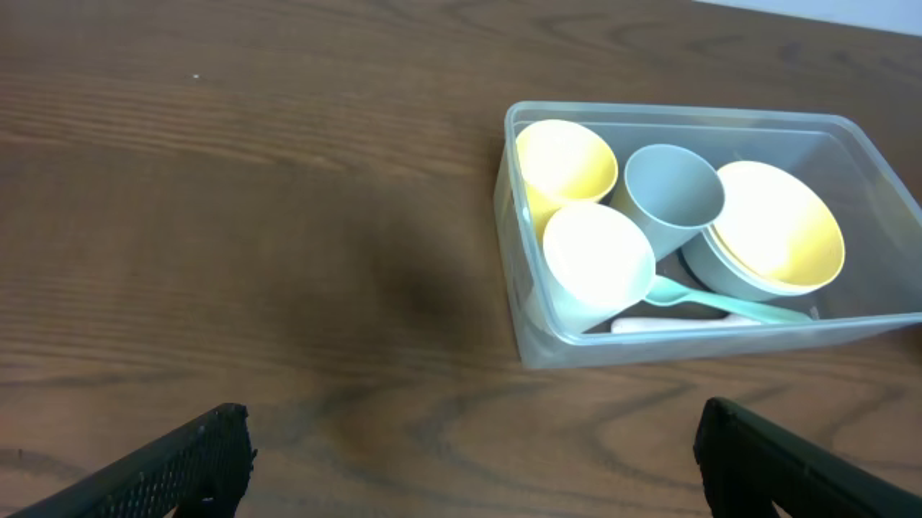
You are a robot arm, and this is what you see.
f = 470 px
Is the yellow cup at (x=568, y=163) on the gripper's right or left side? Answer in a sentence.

With respect to the fingers, the yellow cup at (x=568, y=163) is located on the right.

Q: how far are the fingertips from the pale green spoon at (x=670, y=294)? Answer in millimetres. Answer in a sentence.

The pale green spoon at (x=670, y=294) sits 335 mm from the gripper's fingertips.

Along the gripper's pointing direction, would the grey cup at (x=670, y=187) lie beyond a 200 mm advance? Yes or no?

yes

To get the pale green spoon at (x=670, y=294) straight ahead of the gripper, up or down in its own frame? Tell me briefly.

You'd move down.

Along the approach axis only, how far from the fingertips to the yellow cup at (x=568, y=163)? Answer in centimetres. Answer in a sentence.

Projected onto the approach axis, the distance from the fingertips to the yellow cup at (x=568, y=163) comes to 28.8 cm.

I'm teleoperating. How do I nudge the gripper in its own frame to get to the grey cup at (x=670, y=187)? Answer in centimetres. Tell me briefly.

Move 16.2 cm right, 3.8 cm down and 28.4 cm forward.

